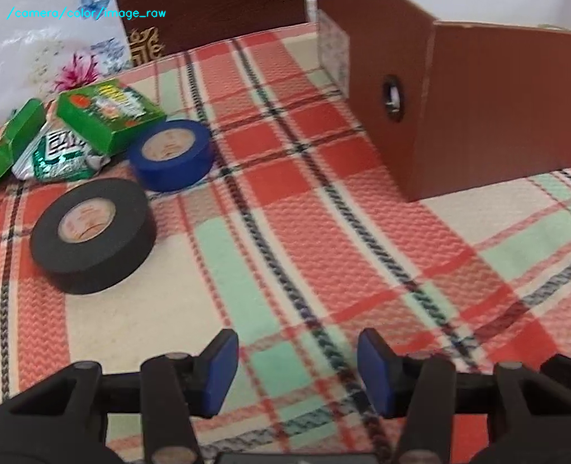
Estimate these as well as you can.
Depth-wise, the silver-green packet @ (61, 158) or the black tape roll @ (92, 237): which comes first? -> The black tape roll
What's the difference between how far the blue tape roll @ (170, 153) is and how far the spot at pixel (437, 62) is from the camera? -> 96 mm
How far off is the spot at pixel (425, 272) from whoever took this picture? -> 192 mm
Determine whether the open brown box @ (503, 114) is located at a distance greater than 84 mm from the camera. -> Yes
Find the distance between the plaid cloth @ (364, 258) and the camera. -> 203 mm
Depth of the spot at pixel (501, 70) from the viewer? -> 166 mm
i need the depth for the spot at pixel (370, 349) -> 121 mm
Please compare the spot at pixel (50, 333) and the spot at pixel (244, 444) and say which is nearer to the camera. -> The spot at pixel (244, 444)
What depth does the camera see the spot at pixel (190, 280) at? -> 204 mm
